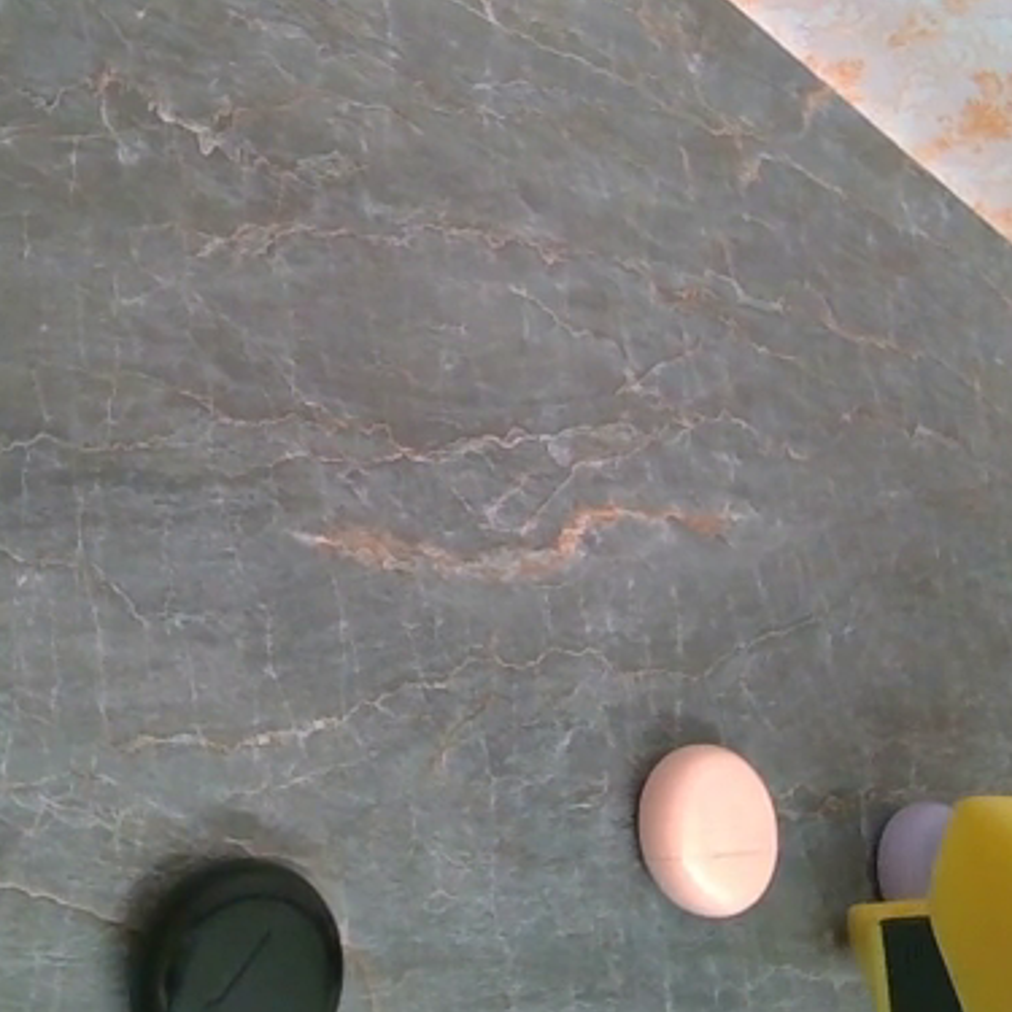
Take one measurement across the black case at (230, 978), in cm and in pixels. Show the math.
True size ≈ 4.8 cm
Opposite edges: (128, 978), (341, 978)
Size in the image = 341 - 128 = 213 px
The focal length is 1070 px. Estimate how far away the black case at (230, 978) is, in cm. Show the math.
Distance from the camera = focal length × true size / size in the image = 1070 × 4.8 / 213 = 24.1 cm
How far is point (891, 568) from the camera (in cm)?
42.7
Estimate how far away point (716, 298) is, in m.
0.410
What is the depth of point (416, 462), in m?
0.313
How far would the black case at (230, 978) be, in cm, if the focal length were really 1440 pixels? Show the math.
Distance from the camera = focal length × true size / size in the image = 1440 × 4.8 / 213 = 32.5 cm
